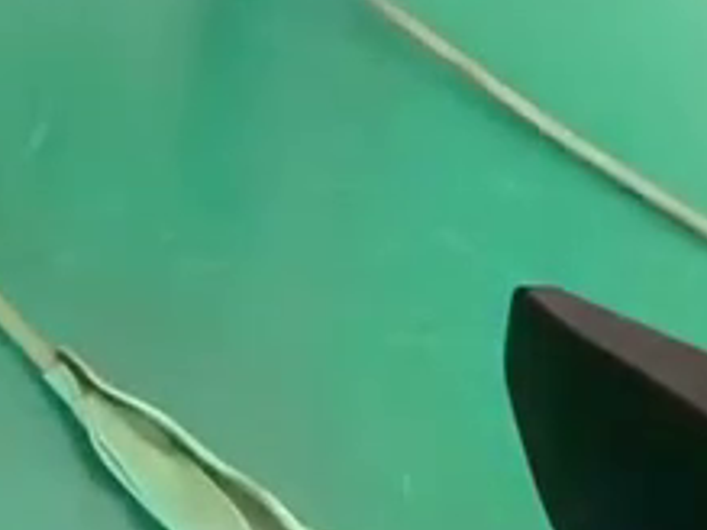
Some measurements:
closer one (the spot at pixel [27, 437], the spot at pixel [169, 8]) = spot at pixel [27, 437]
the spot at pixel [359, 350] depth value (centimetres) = 29
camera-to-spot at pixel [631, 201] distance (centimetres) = 34
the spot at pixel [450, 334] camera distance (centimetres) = 30
